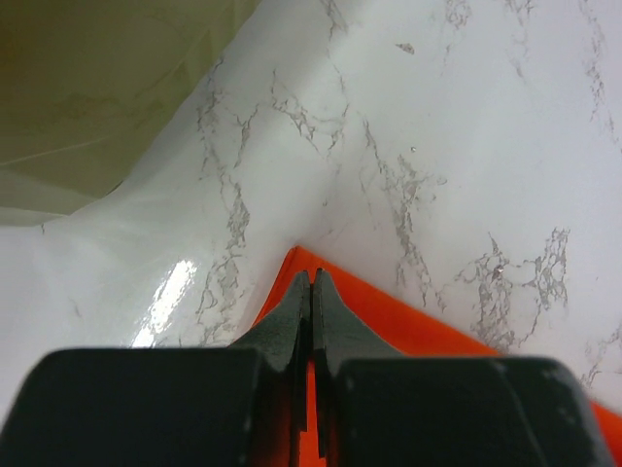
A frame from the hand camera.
The point at (596, 24) or the point at (355, 159), farther from camera?
a: the point at (355, 159) b: the point at (596, 24)
b: the point at (596, 24)
Figure out the depth difference between the point at (479, 267) and the closer point at (157, 393)
a: 0.584 m b: 0.339 m c: 0.196 m
c: 0.196 m
Which object, the point at (216, 431) or the point at (548, 282), has more distance to the camera?
a: the point at (216, 431) b: the point at (548, 282)
b: the point at (548, 282)
What is the distance between the camera and the point at (259, 67)?
a: 0.114 m b: 0.213 m
b: 0.213 m
